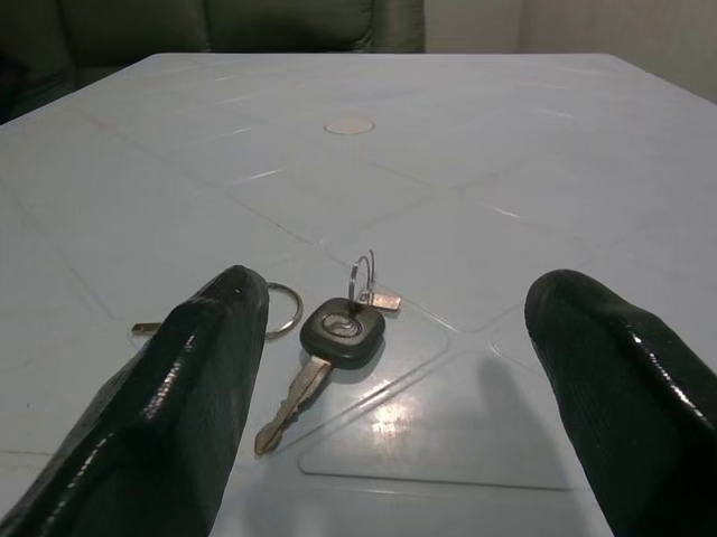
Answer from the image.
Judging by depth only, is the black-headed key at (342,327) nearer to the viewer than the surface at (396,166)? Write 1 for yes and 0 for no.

1

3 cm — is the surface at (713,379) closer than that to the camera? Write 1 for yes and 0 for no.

0

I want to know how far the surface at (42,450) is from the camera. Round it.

17 cm.

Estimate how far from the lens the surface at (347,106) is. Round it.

52 cm.

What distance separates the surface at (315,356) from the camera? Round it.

20 cm.

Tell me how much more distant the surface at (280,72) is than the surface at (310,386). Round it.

59 cm.

